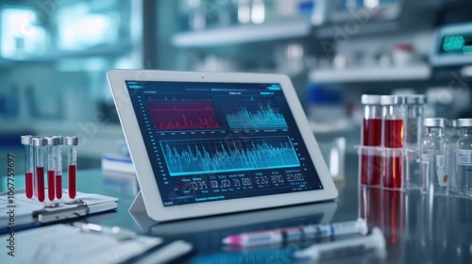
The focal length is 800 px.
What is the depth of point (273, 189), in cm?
81.0
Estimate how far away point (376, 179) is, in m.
0.95
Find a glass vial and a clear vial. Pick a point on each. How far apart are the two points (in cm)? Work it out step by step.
Glass vial: at (393, 140), depth ≈ 92.3 cm
Clear vial: at (413, 140), depth ≈ 97.6 cm
Offset across the image ≈ 3.6 cm
Depth offset = 97.6 − 92.3 = 5.3 cm
Total distance = √(offset across the image² + depth offset²) = √(3.6² + 5.3²) = 6.4 cm
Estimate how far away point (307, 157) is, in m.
0.86
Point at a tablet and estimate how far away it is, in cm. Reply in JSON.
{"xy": [217, 141], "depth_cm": 81.0}
